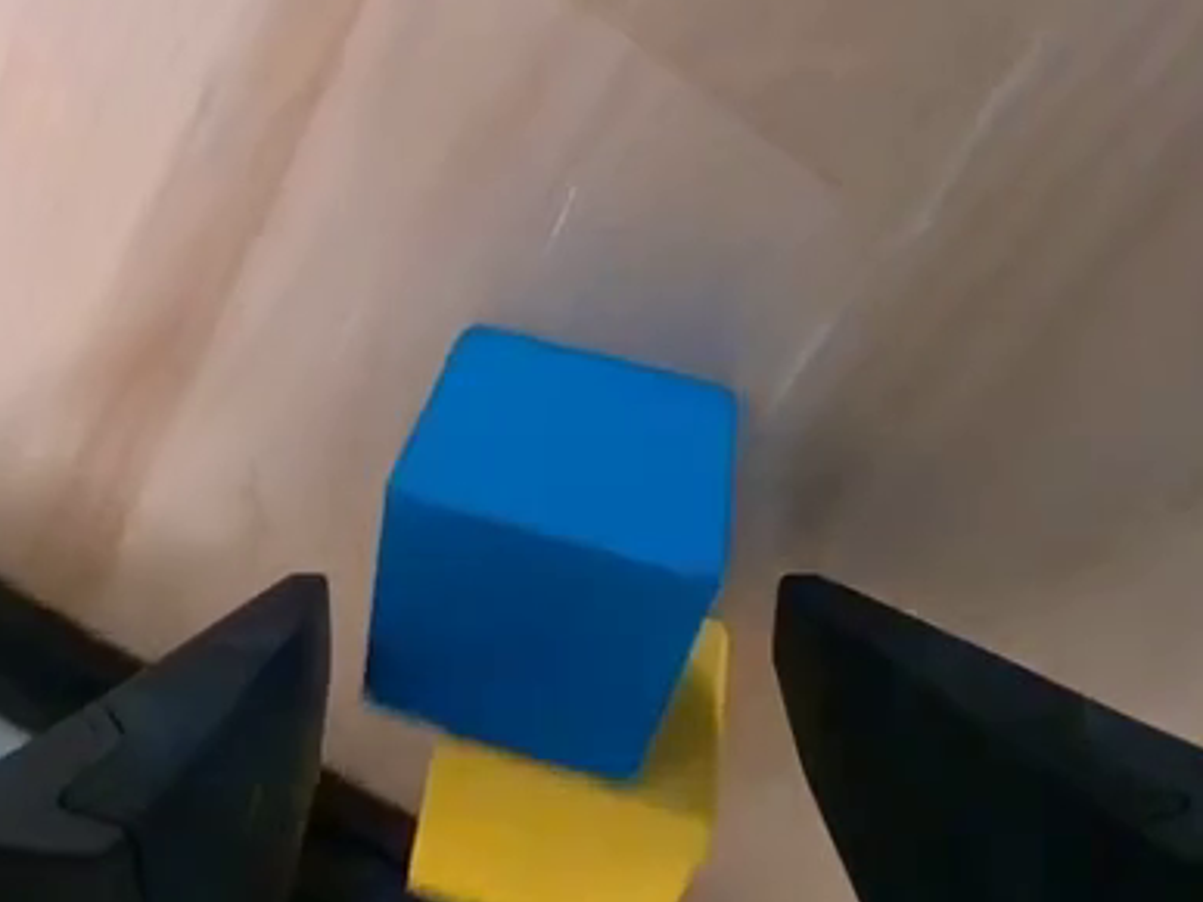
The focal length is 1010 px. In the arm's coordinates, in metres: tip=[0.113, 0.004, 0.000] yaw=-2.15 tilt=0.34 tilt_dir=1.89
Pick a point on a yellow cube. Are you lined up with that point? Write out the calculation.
Yellow cube: pixel (585, 819)
Going straight down, the gripper lands at: (545, 633)
Offset right in the picture ~ 0.007 m
Offset up in the picture ~ -0.006 m
Picture right, in the arm's axes = (cos(yaw), sin(yaw)) = (cos(-2.15), sin(-2.15)) = (-0.547, -0.837)
Picture up, in the arm's axes = (-sin(yaw), cos(yaw)) = (0.837, -0.547)
Move = offset right * picture right + offset up * picture up = 0.007 * (-0.547, -0.837) + (-0.006) * (0.837, -0.547) = (-0.009, -0.003) m
Goal = tip + move = (0.113, 0.004) + (-0.009, -0.003) = (0.104, 0.001) m
Length of the move = sqrt((-0.009)**2 + (-0.003)**2) = 0.009 m
Lined up (within 0.02 m)? 0.009 < 0.02, so yes
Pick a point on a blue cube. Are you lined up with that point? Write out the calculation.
Blue cube: pixel (557, 524)
Going straight down, the gripper lands at: (545, 633)
Offset right in the picture ~ 0.003 m
Offset up in the picture ~ 0.028 m
Picture right, in the arm's axes = (cos(yaw), sin(yaw)) = (cos(-2.15), sin(-2.15)) = (-0.547, -0.837)
Picture up, in the arm's axes = (-sin(yaw), cos(yaw)) = (0.837, -0.547)
Move = offset right * picture right + offset up * picture up = 0.003 * (-0.547, -0.837) + 0.028 * (0.837, -0.547) = (0.022, -0.018) m
Goal = tip + move = (0.113, 0.004) + (0.022, -0.018) = (0.135, -0.014) m
Length of the move = sqrt(0.022**2 + (-0.018)**2) = 0.028 m
Lined up (within 0.02 m)? 0.028 >= 0.02, so no
